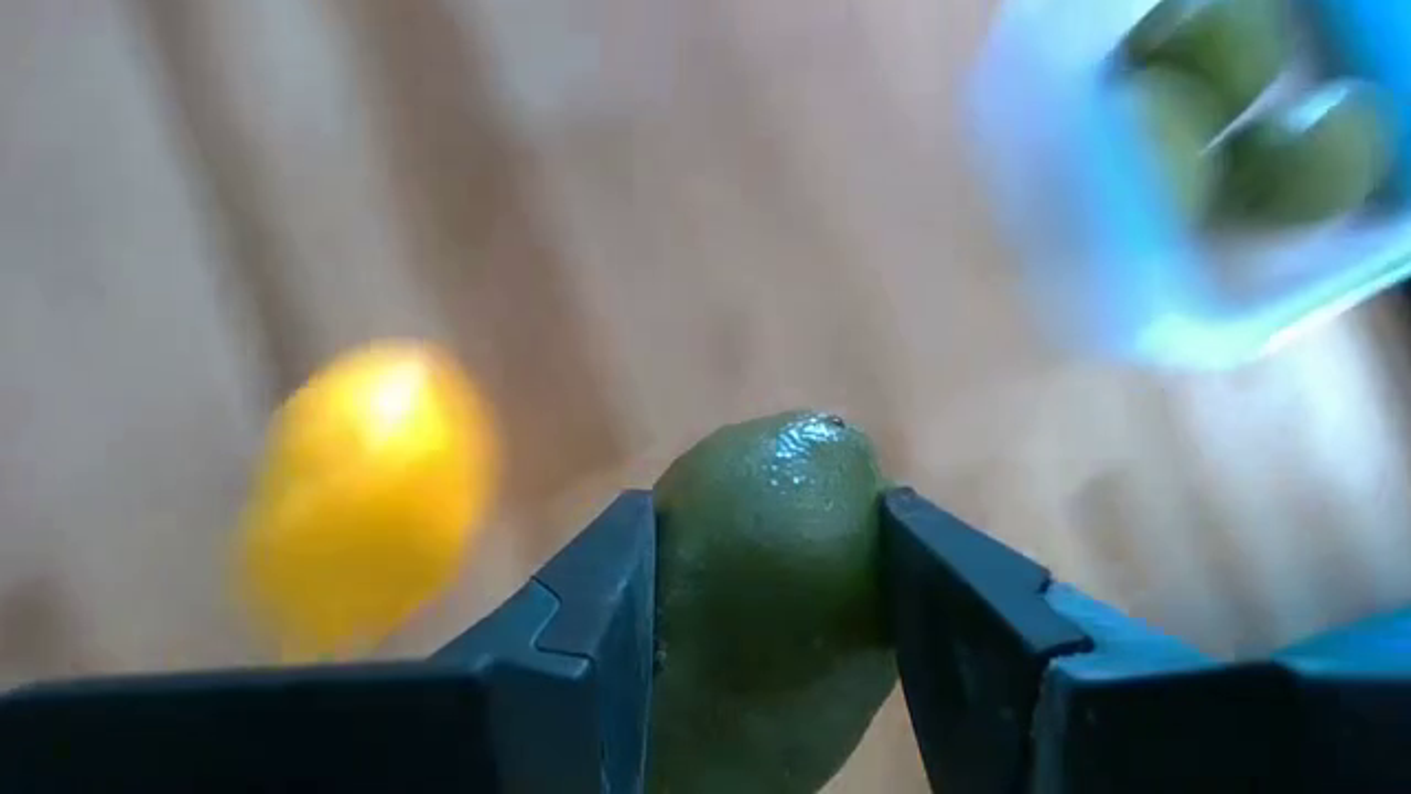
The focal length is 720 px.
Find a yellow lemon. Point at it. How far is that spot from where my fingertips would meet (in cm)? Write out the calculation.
Where the fingertips would meet: at (788, 521), depth ≈ 10.9 cm
Yellow lemon: at (380, 466), depth ≈ 15.1 cm
Forward = object depth − fingertip depth = 15.1 − 10.9 = 4.2 cm
Right of the fingertips ≈ -8.2 cm
Down from the fingertips ≈ -0.4 cm
Distance = √(forward² + right² + down²) = √(4.2² + (-8.2)² + (-0.4)²) = 9.2 cm
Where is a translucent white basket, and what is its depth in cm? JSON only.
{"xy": [1138, 296], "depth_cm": 26.3}
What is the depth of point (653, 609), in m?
0.086
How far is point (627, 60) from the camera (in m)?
0.222
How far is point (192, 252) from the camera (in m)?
0.186
